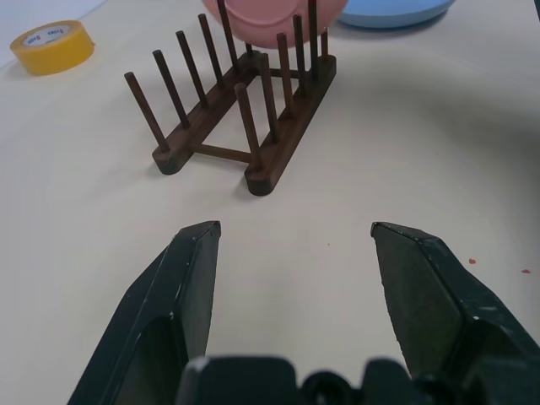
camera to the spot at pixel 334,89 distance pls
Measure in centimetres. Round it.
34 cm
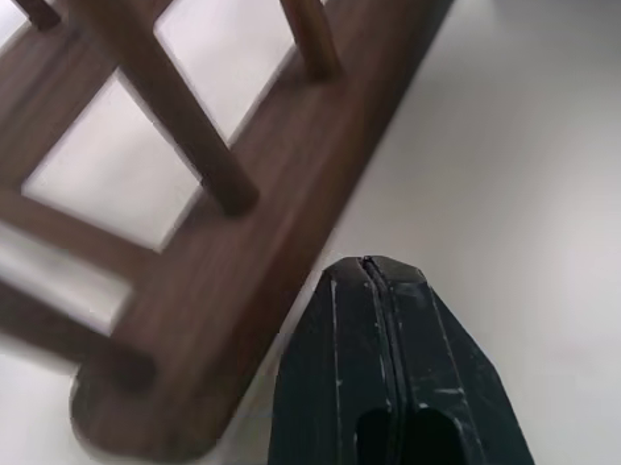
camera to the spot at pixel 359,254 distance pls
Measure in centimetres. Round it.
12 cm
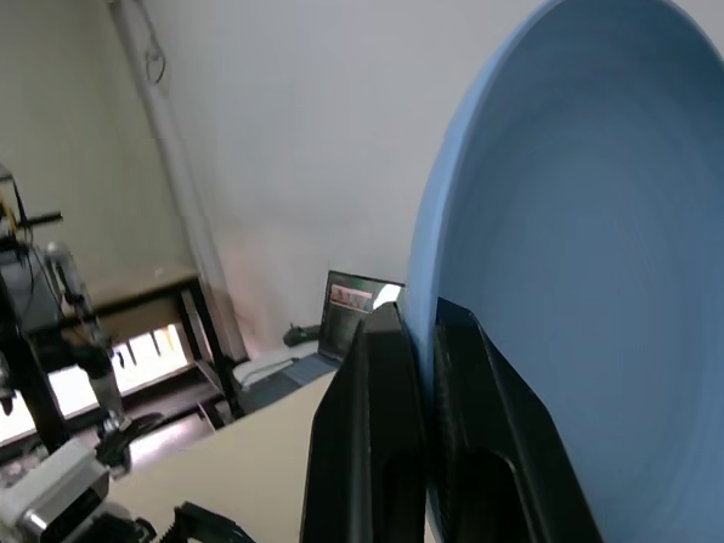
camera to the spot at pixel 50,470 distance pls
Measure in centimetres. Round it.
27 cm
